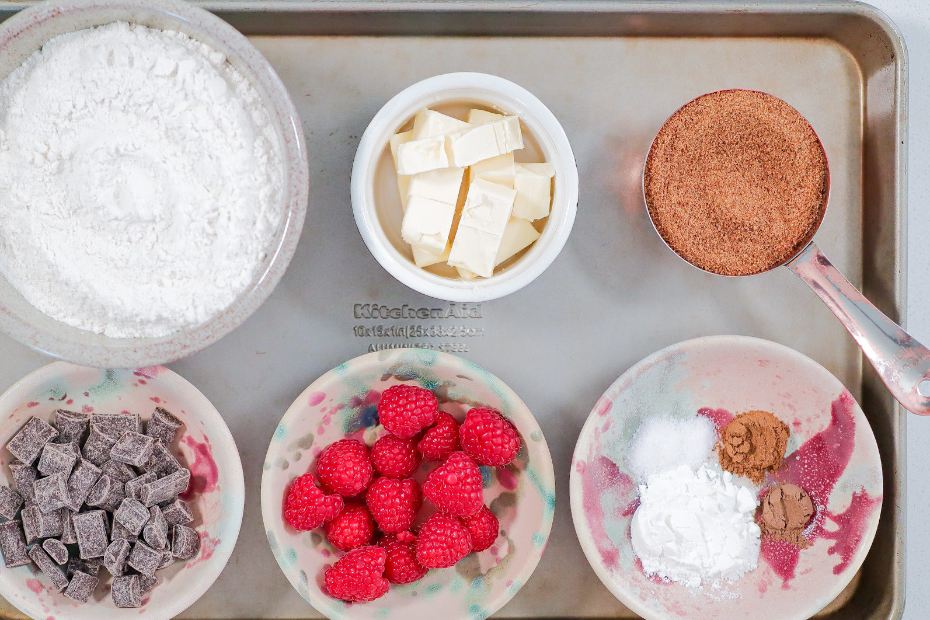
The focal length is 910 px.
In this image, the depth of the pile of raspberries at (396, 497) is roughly 36.5cm.
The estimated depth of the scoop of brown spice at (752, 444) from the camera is 38.7cm.
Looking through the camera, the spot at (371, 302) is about 38.6cm away.
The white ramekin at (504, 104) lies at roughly 36.1cm from the camera.
